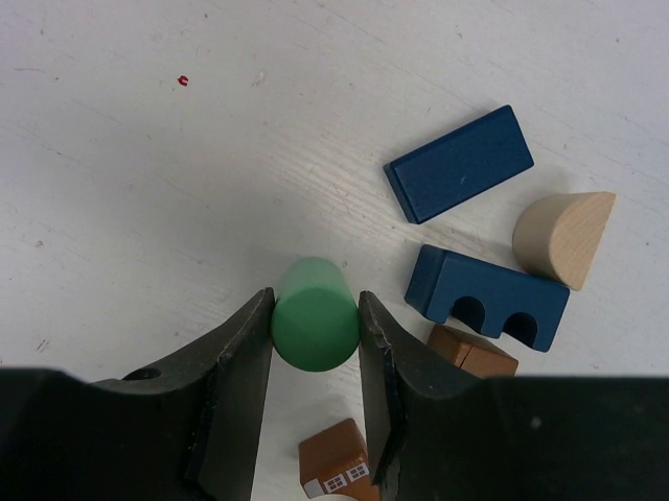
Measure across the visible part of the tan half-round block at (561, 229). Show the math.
True size ≈ 3.6 cm
Edges: (520, 214), (599, 244)
Apparent size = √((599 − 520)² + (244 − 214)²) = 85 px
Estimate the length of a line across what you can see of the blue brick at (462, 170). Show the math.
True size ≈ 2.9 cm
Edges: (444, 134), (475, 195)
Apparent size = √((475 − 444)² + (195 − 134)²) = 68 px
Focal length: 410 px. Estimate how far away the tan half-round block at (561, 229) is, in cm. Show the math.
Depth = focal length × true size / apparent size = 410 × 3.6 / 85 = 17.4 cm
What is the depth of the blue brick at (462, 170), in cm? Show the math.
Depth = focal length × true size / apparent size = 410 × 2.9 / 68 = 17.5 cm
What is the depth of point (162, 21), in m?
0.170
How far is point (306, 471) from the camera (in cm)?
17.5
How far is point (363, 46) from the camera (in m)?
0.180
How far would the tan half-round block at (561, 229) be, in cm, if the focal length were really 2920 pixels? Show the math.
Depth = focal length × true size / apparent size = 2920 × 3.6 / 85 = 123.7 cm
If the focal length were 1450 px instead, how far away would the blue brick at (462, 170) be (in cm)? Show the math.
Depth = focal length × true size / apparent size = 1450 × 2.9 / 68 = 61.8 cm
